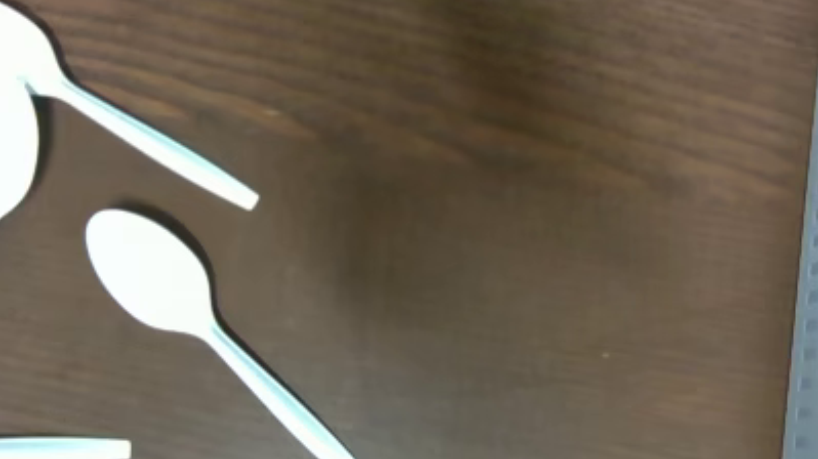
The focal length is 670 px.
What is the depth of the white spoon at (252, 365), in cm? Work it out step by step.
Real span ≈ 15.8 cm
Edges: (91, 219), (352, 456)
Apparent span = sqrt((352 - 91)^2 + (456 - 219)^2) = 353 px
Distance = focal length * real span / apparent span = 670 * 15.8 / 353 = 30.0 cm
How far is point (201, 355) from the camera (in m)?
0.298
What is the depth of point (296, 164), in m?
0.310
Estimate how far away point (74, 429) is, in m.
0.291
